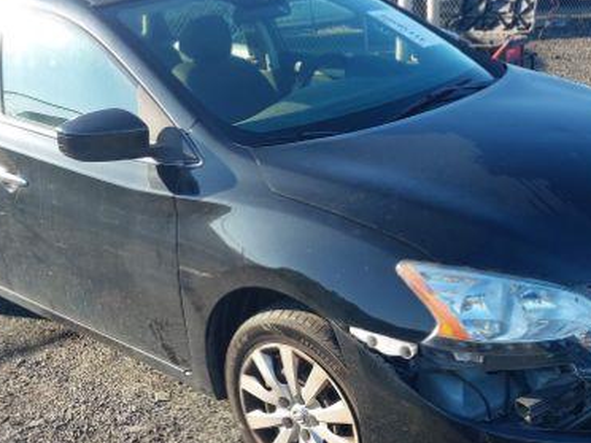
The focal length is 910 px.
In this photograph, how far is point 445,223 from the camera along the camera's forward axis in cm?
267

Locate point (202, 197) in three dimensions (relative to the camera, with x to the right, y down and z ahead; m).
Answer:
(-0.31, -0.08, 3.11)

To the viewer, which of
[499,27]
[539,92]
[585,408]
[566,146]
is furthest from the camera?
[499,27]

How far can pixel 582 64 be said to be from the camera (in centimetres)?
1047

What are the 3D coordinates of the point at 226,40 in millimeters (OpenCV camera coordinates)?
(-276, -726, 3697)

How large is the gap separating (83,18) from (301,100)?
3.05ft

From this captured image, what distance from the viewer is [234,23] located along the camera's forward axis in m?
3.84

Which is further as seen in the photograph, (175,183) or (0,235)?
(0,235)

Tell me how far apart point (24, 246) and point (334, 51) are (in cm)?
157

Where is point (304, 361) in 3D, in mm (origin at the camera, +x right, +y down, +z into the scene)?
(28, 449, 2913)

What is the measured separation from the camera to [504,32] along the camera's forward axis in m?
8.95

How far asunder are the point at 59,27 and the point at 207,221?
1218mm

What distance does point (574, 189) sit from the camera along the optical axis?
283 cm

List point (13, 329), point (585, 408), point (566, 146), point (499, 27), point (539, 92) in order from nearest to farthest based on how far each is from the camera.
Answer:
point (585, 408) < point (566, 146) < point (539, 92) < point (13, 329) < point (499, 27)

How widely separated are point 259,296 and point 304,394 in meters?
0.37

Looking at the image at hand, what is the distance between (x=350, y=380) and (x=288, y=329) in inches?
11.1

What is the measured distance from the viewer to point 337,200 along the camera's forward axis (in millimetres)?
2833

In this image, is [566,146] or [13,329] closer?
[566,146]

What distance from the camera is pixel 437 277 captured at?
2550 millimetres

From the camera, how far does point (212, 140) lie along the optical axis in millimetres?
3171

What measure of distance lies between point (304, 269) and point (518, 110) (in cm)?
120

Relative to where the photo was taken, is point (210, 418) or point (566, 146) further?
point (210, 418)

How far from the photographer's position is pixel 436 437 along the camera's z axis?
2.51 m
